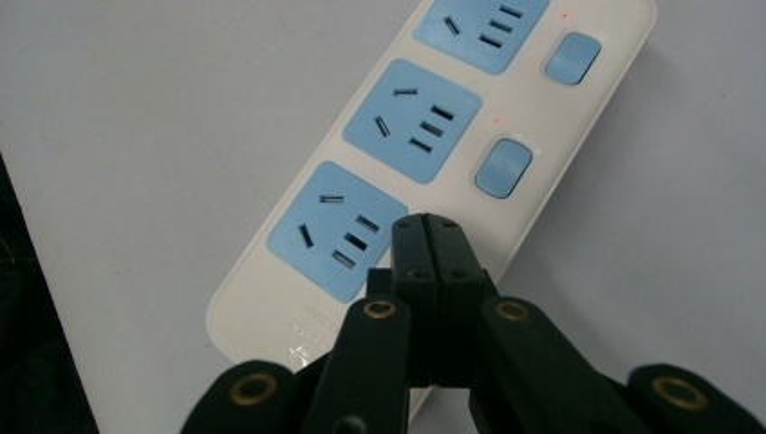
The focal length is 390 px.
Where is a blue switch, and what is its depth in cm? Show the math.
Location: (579, 49)
Opposite edges: (557, 48), (588, 68)
Apparent size = sqrt((588 - 557)^2 + (68 - 48)^2) = 37 px
Physical size: about 1.1 cm
Depth = focal length * physical size / apparent size = 390 * 1.1 / 37 = 11.6 cm
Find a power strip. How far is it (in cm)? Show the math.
Location: (454, 140)
Opposite edges: (343, 110), (523, 237)
Apparent size = sqrt((523 - 343)^2 + (237 - 110)^2) = 220 px
Physical size: about 6.9 cm
Depth = focal length * physical size / apparent size = 390 * 6.9 / 220 = 12.2 cm
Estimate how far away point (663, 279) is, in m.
0.127
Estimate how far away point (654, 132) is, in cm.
13.9
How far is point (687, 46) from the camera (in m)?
0.144
